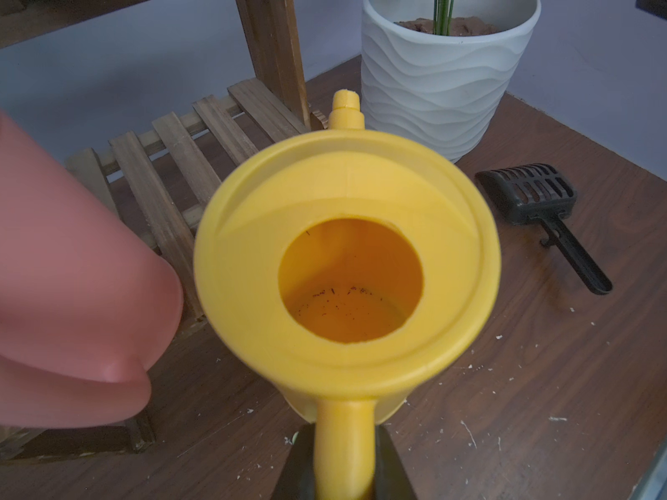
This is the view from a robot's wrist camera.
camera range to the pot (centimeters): 32.4
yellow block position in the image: Yellow block not found
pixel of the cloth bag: No cloth bag visible
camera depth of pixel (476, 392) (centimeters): 29.6
